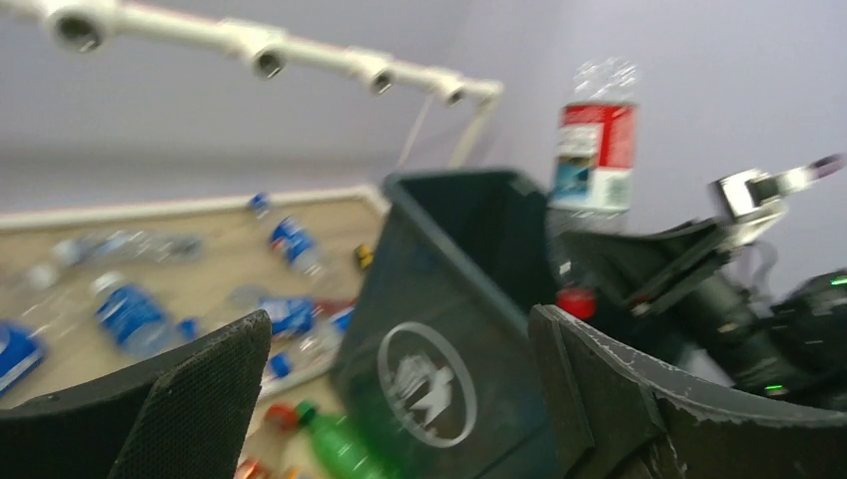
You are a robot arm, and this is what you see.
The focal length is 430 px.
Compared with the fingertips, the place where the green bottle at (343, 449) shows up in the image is lower.
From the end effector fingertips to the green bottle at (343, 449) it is 434mm.
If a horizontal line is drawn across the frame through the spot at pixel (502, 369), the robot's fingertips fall above it.
